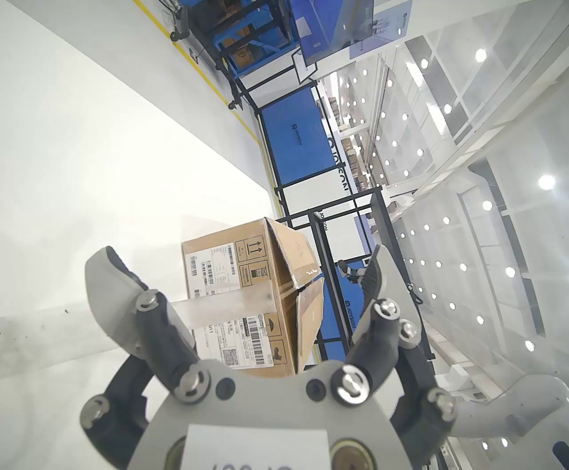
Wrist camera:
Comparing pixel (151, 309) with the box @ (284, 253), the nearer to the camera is pixel (151, 309).
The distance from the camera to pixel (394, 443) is 48 mm.
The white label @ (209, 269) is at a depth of 324 mm.
